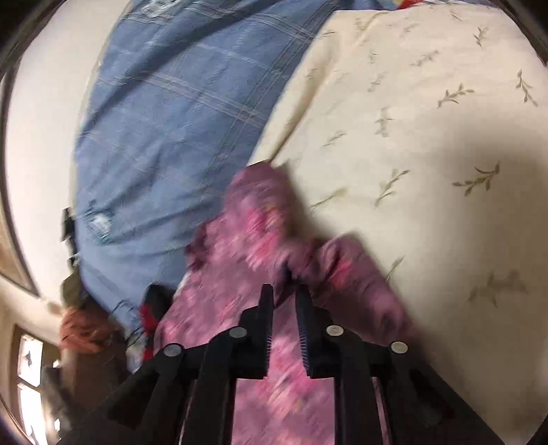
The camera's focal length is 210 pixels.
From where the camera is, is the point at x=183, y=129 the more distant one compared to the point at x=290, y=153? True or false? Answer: true
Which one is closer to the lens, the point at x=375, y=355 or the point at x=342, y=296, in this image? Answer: point at x=375, y=355
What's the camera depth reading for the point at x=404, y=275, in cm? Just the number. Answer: 8.1
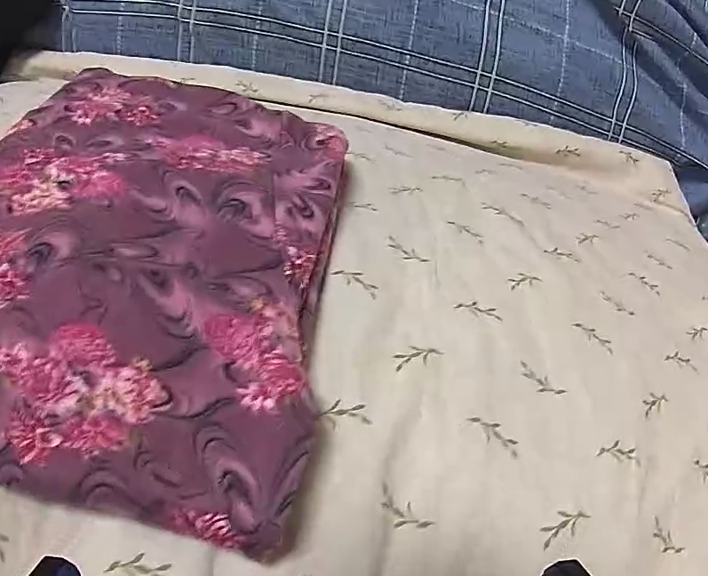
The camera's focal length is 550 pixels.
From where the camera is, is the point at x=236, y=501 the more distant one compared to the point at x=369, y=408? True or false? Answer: false
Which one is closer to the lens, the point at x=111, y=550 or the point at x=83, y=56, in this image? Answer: point at x=111, y=550
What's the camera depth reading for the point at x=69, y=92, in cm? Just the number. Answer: 32.8
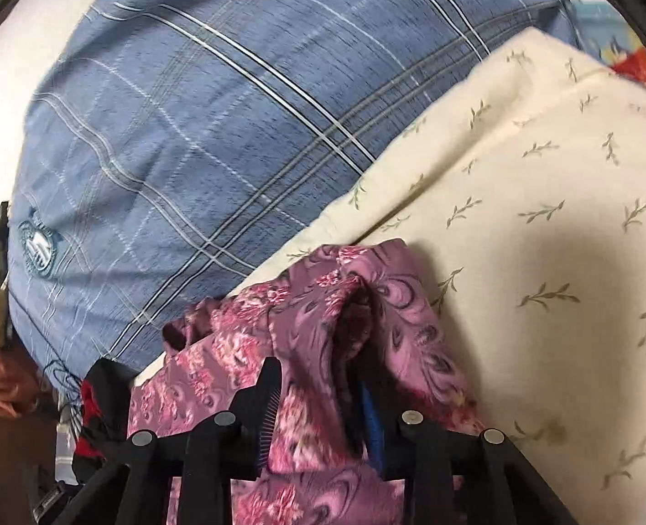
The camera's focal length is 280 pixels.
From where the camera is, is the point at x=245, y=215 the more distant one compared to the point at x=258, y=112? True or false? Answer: true
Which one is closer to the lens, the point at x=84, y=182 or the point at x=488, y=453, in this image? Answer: point at x=488, y=453
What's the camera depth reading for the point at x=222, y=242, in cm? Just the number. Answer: 24.6
